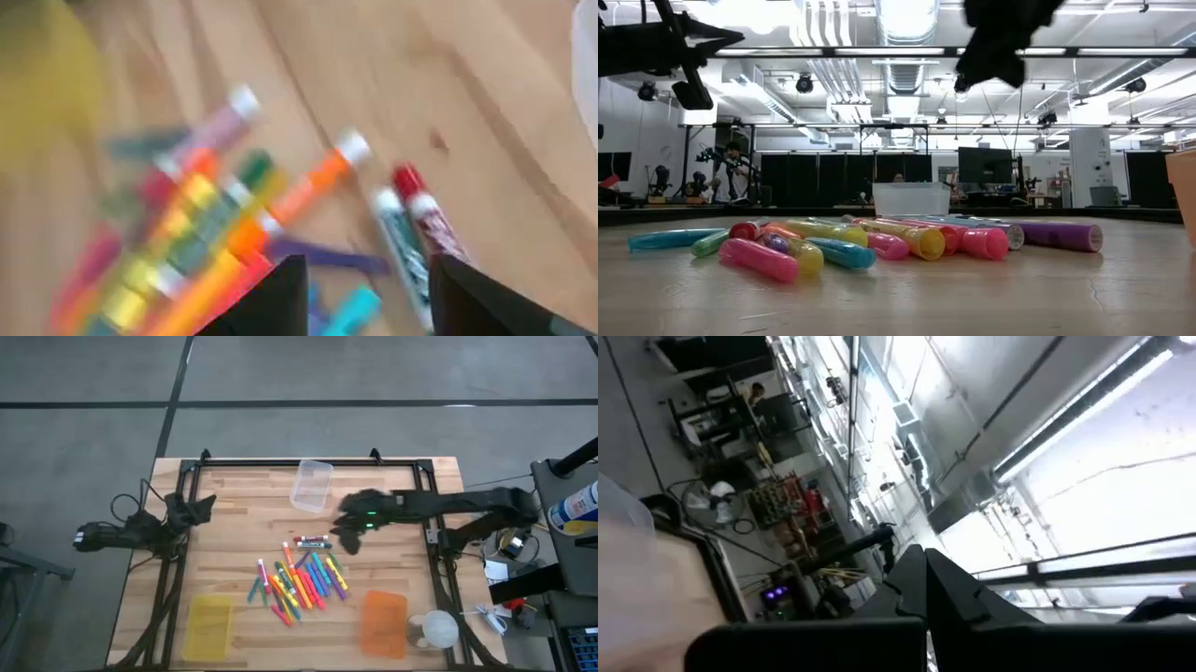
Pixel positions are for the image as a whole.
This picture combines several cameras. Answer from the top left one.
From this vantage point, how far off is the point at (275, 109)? 38.1 centimetres
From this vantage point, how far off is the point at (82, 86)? 44.4 centimetres
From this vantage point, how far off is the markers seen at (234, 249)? 33.6 centimetres
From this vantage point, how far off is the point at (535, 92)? 31.7 centimetres
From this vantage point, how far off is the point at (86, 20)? 50.8 centimetres
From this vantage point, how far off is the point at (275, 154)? 36.3 centimetres
